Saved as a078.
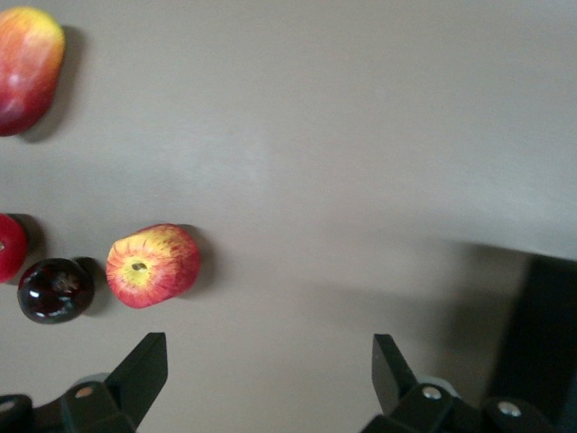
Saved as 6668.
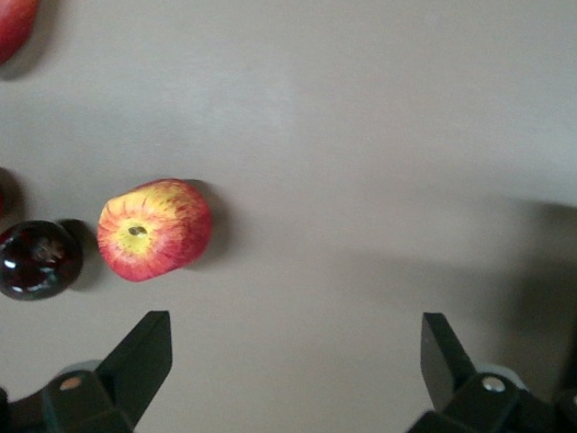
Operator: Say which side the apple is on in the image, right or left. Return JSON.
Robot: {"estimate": "left"}
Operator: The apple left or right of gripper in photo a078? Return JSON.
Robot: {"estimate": "left"}
